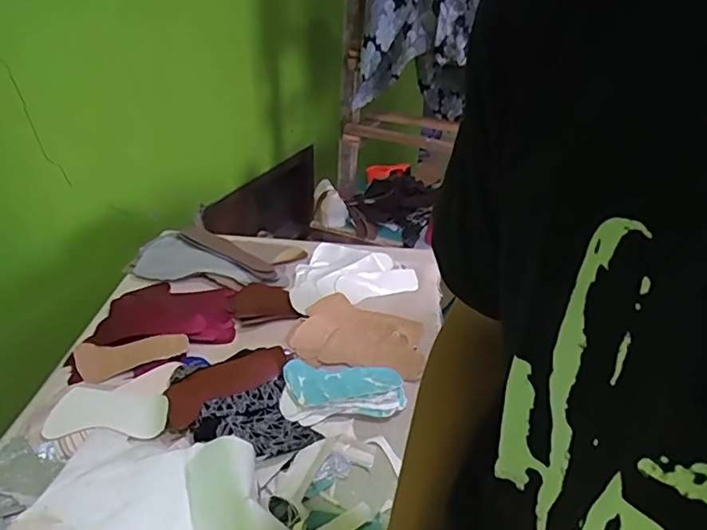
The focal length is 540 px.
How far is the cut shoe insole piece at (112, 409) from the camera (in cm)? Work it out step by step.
Endpoints: (49, 413), (167, 412)
Real span ≈ 16.2 cm
Span in the image = sqrt((167 - 49)^2 + (413 - 412)^2) = 118 px
Depth = focal length * real span / span in the image = 540 * 16.2 / 118 = 74.1 cm
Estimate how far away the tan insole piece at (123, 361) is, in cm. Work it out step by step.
Endpoints: (73, 359), (189, 348)
Real span ≈ 18.1 cm
Span in the image = sqrt((189 - 73)^2 + (359 - 348)^2) = 117 px
Depth = focal length * real span / span in the image = 540 * 18.1 / 117 = 83.5 cm
